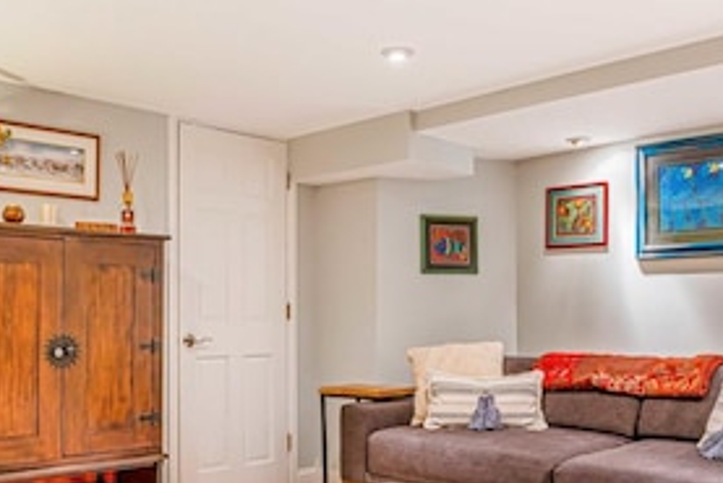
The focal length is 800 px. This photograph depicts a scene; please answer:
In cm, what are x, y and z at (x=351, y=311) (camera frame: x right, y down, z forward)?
(-7, 47, 514)

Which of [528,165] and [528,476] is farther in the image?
[528,165]

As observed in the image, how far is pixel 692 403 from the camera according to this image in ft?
12.7

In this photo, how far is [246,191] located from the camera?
200 inches

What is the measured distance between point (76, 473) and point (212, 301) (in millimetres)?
1314

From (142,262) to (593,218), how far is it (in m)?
2.72

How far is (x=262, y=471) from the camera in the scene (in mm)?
5004

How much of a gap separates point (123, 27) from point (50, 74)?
832 mm

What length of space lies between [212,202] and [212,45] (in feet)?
4.97

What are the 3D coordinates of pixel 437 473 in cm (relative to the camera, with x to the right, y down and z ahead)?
(37, 115, 387)

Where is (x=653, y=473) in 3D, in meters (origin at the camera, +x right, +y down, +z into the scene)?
(1.17, 0.93, 3.13)

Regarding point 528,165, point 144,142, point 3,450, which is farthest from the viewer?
point 528,165

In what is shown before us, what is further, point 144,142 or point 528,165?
point 528,165

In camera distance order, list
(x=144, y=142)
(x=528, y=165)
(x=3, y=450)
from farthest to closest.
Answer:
(x=528, y=165), (x=144, y=142), (x=3, y=450)

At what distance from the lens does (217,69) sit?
387 cm

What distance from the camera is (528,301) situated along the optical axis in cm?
534

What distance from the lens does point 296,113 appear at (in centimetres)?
468

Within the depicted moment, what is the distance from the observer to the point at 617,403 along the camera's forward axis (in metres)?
4.13

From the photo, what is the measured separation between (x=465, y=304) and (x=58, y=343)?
8.67 ft

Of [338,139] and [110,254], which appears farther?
[338,139]

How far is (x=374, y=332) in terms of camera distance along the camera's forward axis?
4.96m

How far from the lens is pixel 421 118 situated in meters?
4.61

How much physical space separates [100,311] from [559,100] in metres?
2.45
